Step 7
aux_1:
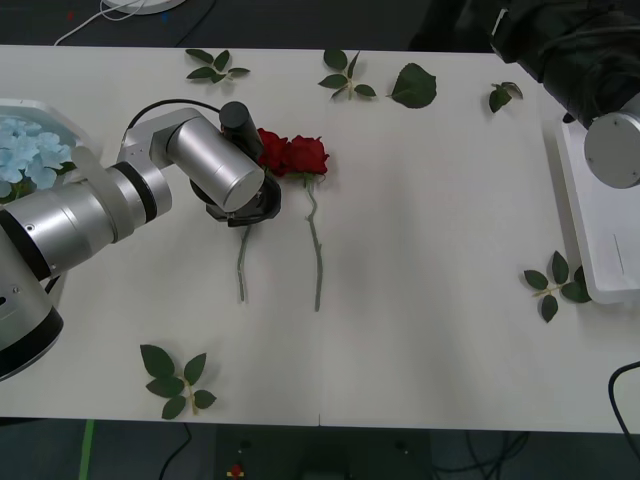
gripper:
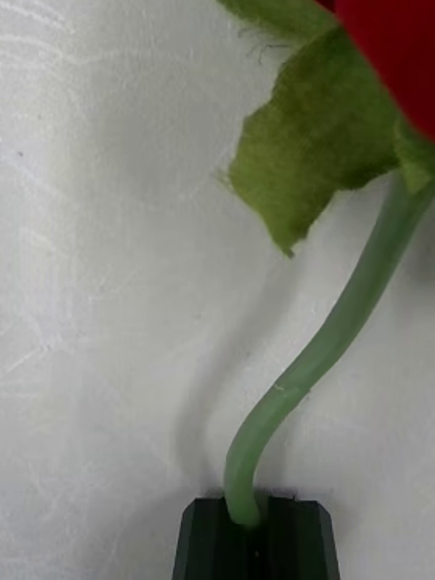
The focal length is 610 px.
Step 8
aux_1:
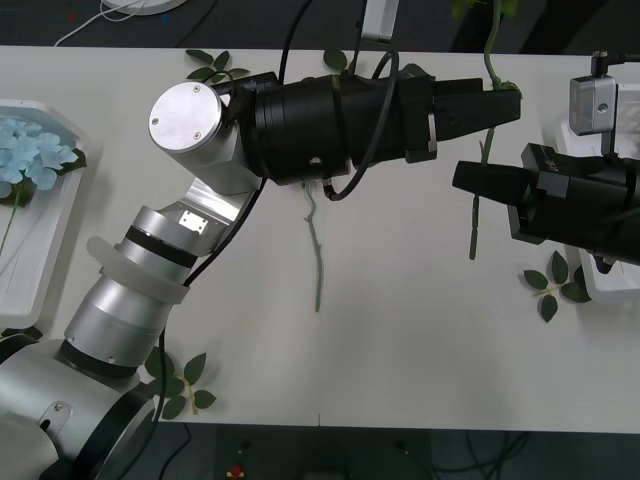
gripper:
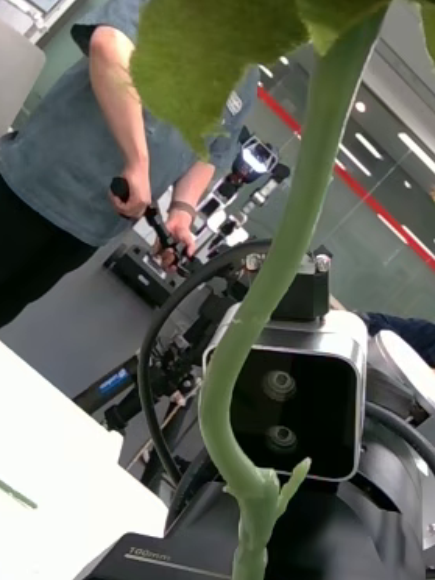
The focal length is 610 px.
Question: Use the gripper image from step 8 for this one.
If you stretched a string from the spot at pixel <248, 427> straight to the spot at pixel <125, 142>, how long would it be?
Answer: 121.3 centimetres

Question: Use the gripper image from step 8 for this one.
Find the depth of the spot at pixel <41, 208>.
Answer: 141.1 centimetres

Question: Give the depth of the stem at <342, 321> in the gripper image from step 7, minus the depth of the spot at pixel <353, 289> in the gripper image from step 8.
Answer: -555.6 centimetres

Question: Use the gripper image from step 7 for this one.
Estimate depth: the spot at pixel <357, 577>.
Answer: 11.2 centimetres

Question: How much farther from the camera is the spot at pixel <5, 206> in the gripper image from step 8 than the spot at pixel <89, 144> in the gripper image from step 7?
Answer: 133.4 centimetres

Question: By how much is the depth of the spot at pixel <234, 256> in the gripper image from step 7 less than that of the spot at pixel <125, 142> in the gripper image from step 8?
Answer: 123.8 centimetres

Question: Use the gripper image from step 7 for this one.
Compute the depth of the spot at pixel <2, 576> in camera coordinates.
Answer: 11.2 centimetres

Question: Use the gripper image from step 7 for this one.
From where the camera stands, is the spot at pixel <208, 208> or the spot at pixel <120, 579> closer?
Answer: the spot at pixel <208, 208>

